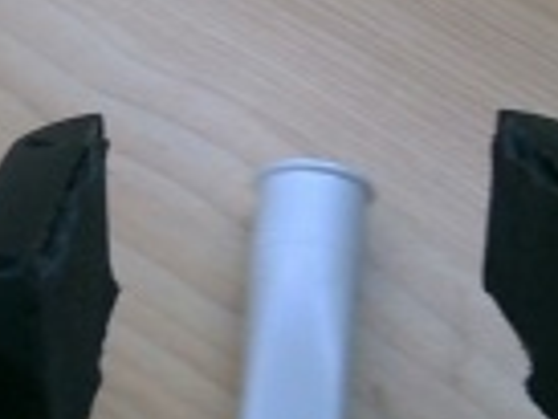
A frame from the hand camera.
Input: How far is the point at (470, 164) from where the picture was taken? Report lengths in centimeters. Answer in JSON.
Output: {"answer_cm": 21.8}
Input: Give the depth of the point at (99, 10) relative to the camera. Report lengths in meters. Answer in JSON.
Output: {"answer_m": 0.227}
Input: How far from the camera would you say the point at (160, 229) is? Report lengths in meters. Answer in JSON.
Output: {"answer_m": 0.203}
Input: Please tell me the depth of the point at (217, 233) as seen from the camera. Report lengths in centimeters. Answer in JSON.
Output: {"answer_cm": 20.5}
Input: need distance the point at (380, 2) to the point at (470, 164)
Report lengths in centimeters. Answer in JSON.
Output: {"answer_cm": 5.2}
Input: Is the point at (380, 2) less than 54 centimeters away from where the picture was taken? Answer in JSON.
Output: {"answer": true}
